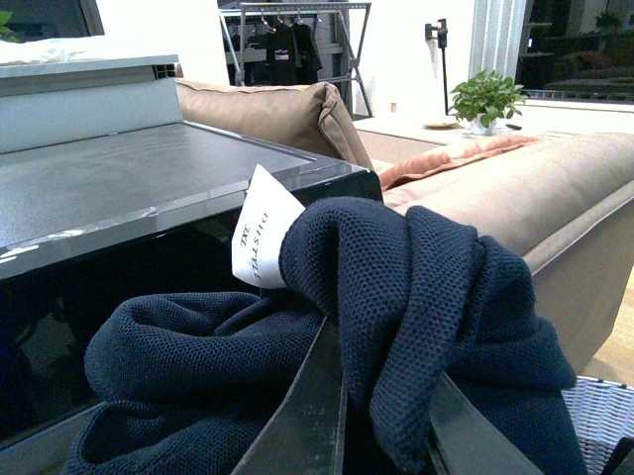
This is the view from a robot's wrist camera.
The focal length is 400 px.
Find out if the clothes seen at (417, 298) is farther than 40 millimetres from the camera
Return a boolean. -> True
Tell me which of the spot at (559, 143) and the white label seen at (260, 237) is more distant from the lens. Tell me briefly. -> The farther one is the spot at (559, 143).
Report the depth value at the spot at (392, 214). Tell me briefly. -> That's 79 millimetres.
